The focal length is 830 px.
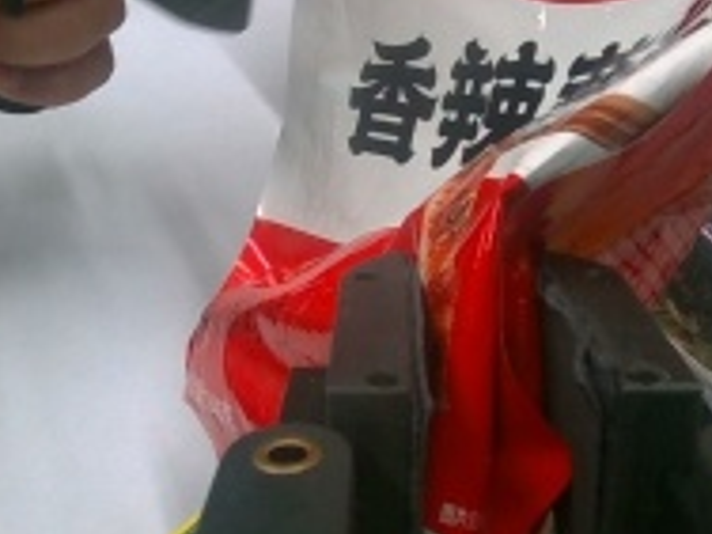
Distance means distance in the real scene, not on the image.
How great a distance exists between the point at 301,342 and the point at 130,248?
6.36 inches

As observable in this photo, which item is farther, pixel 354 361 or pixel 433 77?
pixel 433 77

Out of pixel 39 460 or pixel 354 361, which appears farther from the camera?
pixel 39 460

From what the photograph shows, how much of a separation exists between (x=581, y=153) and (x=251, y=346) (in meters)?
0.090

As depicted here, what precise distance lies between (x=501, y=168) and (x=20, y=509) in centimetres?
17.4

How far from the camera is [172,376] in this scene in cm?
24.1

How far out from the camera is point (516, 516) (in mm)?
88

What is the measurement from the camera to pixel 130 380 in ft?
0.794

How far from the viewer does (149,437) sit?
22.4 cm

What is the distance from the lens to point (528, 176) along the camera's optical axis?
3.61 inches

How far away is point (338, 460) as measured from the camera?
70mm

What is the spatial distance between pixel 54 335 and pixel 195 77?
6.26 inches

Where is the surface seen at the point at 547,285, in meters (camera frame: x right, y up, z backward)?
(0.023, -0.002, -0.097)

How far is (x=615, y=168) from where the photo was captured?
0.319 feet

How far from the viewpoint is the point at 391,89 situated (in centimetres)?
17.4

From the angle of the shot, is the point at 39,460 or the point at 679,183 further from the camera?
the point at 39,460

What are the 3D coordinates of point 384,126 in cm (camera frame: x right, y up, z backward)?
(0.6, 3.0, -17.6)
